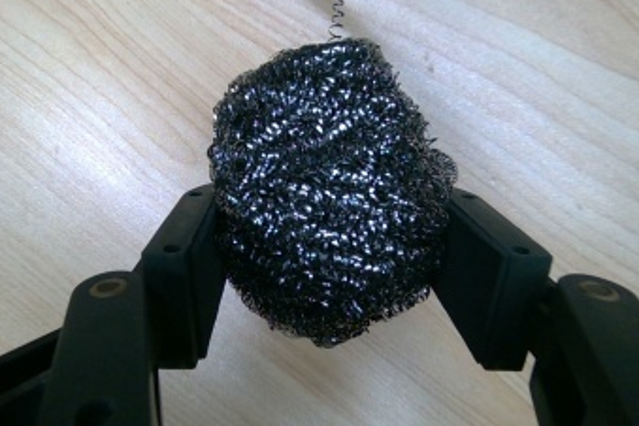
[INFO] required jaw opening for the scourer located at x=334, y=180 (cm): 4.6
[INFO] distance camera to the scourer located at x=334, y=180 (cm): 7.1
